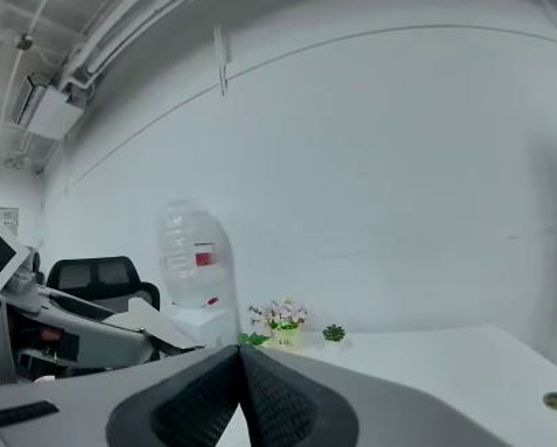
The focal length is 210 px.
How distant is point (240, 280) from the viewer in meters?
0.981

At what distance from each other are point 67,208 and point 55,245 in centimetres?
88.1

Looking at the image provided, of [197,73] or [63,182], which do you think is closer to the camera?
[197,73]

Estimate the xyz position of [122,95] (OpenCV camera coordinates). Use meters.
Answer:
(-1.581, -1.437, 1.641)

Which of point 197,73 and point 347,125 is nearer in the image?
point 347,125

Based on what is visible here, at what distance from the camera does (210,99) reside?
117.4cm

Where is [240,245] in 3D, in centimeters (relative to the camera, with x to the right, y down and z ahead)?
(-18.4, 10.7, 100.1)

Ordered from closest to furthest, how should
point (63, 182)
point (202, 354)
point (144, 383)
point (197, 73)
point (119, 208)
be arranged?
1. point (144, 383)
2. point (202, 354)
3. point (197, 73)
4. point (119, 208)
5. point (63, 182)

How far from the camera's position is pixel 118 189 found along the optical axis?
146.1 centimetres

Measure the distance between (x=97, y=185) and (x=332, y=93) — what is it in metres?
2.217

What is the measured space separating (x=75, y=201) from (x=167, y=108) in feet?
6.058

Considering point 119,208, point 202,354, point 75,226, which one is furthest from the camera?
point 75,226

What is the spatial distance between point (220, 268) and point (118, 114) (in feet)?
6.643

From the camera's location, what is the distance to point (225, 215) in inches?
41.20

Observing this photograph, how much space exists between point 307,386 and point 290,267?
2.808ft

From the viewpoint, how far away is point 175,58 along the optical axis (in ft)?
4.534

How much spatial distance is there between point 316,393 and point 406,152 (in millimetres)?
968

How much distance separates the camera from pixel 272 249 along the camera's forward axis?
944 millimetres

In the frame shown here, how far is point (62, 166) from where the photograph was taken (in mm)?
2166

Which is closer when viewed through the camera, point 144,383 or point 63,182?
point 144,383

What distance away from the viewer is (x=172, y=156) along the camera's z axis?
123.8cm

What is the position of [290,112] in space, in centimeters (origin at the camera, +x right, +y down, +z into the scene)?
(7.0, -54.8, 98.5)

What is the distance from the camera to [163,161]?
1.268 m
